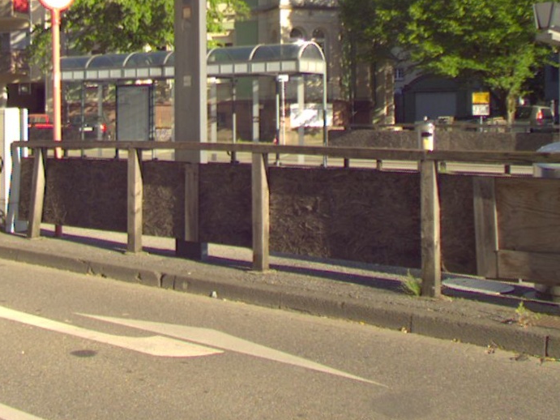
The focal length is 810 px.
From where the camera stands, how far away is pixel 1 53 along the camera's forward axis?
133 ft

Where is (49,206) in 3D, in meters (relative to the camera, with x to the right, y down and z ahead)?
(-2.40, -0.02, 8.23)

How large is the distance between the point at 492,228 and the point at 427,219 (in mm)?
443

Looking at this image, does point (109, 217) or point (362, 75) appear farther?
point (362, 75)

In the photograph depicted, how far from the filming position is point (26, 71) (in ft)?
130

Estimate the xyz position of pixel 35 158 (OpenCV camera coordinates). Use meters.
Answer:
(-2.57, -0.51, 8.25)

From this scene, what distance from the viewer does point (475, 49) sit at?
37076mm

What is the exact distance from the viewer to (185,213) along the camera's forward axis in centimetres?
719

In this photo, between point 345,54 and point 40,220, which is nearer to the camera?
point 40,220

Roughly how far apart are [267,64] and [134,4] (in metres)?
11.9

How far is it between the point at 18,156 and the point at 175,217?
2.45 metres

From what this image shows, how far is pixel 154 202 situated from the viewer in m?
7.39

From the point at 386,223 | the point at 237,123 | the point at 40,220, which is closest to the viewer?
the point at 386,223

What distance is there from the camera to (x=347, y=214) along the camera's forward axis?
6.36 m

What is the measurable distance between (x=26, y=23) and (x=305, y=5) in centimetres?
1482

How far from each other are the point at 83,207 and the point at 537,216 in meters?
4.24

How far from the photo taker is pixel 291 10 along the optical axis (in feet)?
112

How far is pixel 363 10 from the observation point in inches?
1301

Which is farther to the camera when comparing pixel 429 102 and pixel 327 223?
pixel 429 102

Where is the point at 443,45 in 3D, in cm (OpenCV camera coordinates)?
(618, -615, 3181)

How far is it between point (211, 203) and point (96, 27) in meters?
26.9

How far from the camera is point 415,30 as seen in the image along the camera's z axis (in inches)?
1182

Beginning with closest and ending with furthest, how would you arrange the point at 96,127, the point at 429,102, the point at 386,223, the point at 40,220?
the point at 386,223 → the point at 40,220 → the point at 96,127 → the point at 429,102
